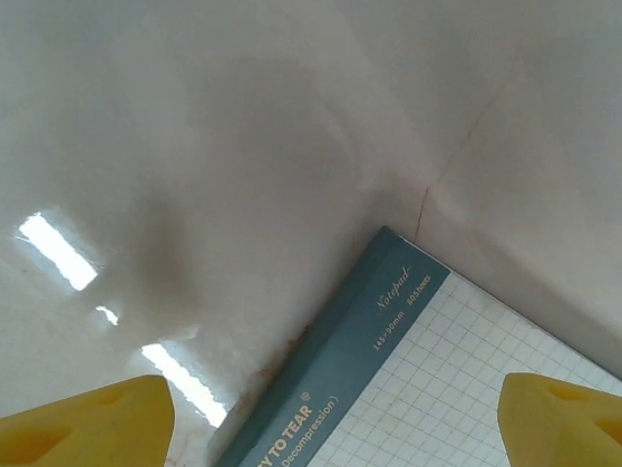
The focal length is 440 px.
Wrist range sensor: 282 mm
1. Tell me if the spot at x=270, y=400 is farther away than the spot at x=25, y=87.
Yes
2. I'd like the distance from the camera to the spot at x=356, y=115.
Around 4.2 in.
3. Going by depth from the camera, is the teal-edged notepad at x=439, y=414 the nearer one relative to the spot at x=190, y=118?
No
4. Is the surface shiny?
Yes, it reflects light.
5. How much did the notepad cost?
Can't tell from the photo.
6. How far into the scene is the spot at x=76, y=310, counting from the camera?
Somewhere near 4.4 in.
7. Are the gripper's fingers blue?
No, they're yellow.
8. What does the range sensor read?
282 mm
